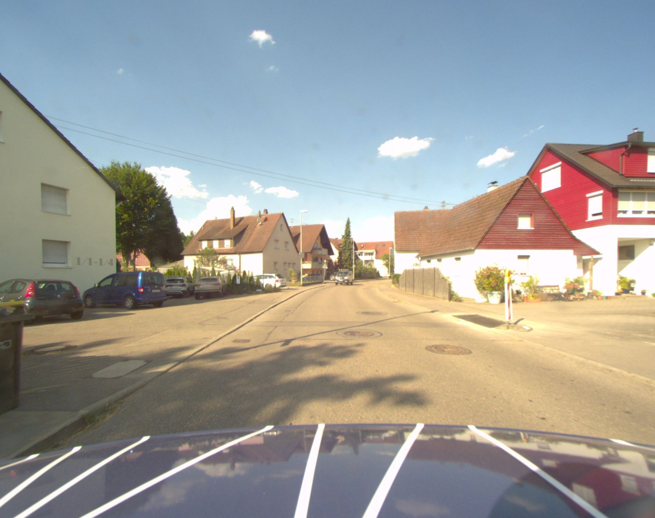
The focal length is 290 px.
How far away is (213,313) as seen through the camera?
11.3 m

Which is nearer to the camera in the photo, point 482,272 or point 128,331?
point 128,331

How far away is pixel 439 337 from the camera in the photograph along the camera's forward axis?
26.2ft

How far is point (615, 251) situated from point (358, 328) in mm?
17511

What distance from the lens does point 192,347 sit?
6.41 metres

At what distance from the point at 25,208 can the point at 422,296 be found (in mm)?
21616

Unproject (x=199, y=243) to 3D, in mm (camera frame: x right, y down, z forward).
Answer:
(-18090, -2085, 40837)

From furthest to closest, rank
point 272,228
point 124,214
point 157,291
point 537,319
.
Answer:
point 124,214 > point 272,228 > point 157,291 > point 537,319

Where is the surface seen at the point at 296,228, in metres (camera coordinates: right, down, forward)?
(-6.44, -5.96, 59.62)

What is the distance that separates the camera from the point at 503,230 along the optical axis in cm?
1675

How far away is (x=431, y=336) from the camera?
8.10 metres

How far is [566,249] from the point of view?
55.9ft

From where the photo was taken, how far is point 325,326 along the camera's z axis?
8885mm

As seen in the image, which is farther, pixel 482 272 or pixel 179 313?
pixel 482 272

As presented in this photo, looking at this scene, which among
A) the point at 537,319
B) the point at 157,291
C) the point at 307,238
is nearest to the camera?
the point at 537,319

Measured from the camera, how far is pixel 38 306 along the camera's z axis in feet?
29.2

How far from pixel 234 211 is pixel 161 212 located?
37.7 ft

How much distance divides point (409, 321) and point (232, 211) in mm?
34846

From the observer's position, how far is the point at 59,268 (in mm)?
14480

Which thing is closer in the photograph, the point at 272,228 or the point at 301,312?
the point at 301,312

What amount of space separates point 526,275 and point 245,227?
32.1m

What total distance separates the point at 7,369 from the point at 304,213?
29581 millimetres

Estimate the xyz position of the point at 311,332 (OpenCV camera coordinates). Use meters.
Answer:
(-0.48, 2.12, 8.26)
